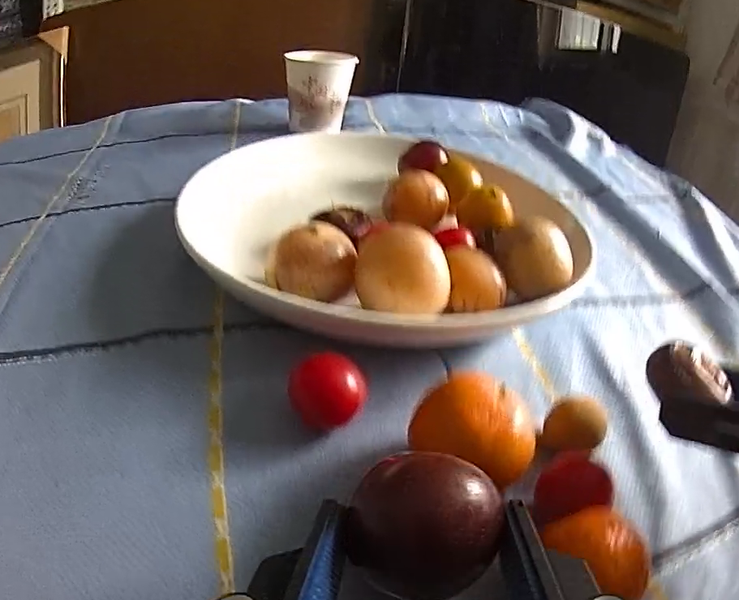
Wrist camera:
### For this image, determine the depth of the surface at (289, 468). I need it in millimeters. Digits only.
184

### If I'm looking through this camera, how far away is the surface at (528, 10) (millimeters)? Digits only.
1156

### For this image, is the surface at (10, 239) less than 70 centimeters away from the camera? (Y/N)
Y

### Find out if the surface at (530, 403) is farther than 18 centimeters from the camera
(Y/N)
Y

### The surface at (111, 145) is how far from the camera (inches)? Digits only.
18.5

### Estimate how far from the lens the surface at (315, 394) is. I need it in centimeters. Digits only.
18.8

